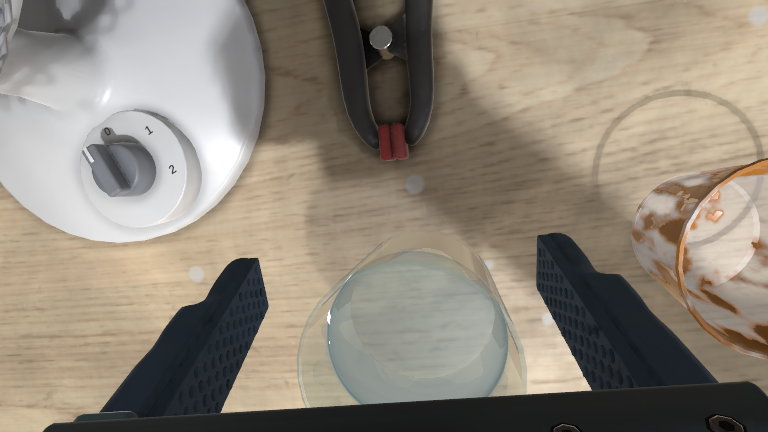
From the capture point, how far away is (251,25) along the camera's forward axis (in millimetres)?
292

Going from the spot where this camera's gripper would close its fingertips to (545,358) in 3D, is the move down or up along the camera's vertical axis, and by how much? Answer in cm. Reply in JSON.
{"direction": "down", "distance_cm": 7.0}

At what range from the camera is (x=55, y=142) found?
294mm

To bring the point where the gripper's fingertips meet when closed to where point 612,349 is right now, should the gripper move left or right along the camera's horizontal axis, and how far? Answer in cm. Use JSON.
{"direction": "right", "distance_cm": 4.4}

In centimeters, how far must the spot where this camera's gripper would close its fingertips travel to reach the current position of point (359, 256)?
14.8

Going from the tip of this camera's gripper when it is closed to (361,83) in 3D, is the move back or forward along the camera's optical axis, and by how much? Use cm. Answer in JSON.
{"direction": "forward", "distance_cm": 11.1}

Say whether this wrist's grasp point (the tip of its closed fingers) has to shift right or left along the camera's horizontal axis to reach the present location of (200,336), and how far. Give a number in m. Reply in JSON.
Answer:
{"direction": "left", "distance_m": 0.051}

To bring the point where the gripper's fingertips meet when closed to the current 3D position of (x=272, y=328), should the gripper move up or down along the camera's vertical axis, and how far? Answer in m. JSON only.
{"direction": "down", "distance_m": 0.057}

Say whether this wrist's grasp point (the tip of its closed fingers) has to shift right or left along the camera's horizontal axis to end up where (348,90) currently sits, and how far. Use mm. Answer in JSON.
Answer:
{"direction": "left", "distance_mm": 25}

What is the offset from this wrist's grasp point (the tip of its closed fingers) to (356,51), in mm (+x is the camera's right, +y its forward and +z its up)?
(-20, 109, 113)

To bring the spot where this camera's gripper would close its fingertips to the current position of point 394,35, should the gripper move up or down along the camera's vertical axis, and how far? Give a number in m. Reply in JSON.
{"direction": "up", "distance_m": 0.121}

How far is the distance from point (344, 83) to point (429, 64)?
1.95 inches

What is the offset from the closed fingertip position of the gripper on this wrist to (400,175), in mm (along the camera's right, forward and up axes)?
(6, 137, 44)

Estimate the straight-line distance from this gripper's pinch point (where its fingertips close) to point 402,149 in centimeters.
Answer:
12.3

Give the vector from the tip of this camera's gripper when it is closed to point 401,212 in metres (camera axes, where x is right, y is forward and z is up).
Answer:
(0.006, 0.139, 0.021)

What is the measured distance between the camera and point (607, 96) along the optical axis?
0.909 feet

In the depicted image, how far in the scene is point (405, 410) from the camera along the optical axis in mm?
72

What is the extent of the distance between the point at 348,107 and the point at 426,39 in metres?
0.06

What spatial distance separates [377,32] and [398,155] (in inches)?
2.73

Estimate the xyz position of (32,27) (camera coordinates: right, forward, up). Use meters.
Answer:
(-0.210, 0.286, 0.113)
